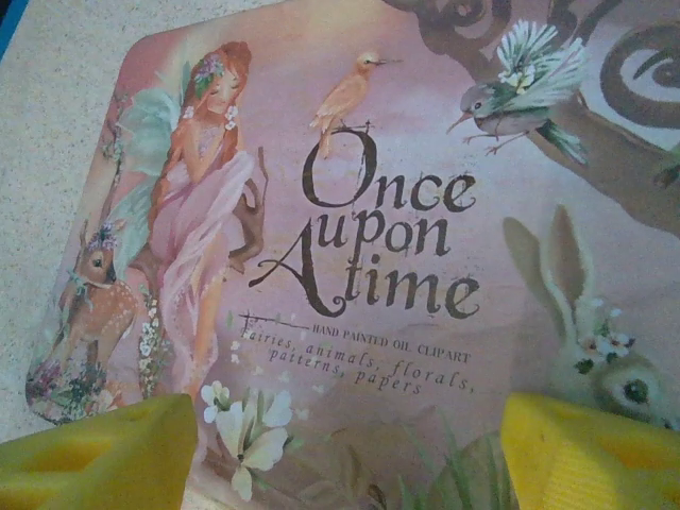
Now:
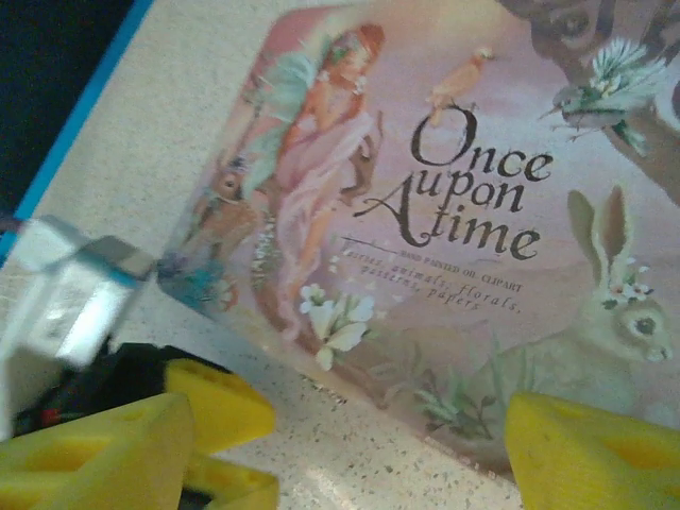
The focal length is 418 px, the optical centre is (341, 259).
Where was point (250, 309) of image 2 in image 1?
hidden
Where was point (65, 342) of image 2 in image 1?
out of view
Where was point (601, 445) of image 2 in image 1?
on the gripper
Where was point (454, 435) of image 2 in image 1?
out of view
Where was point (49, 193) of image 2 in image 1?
out of view
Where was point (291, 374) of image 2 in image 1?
hidden
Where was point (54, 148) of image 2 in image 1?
out of view
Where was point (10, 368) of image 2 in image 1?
out of view
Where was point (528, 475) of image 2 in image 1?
on the gripper
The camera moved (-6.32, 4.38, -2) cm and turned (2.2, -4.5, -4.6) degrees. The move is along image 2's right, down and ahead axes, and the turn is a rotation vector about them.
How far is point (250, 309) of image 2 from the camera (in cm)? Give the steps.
In image 1: hidden, so can't triangulate
Estimated depth ≈ 19.0 cm
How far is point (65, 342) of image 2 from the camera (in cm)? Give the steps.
In image 1: out of view, so can't triangulate
Estimated depth ≈ 14.7 cm
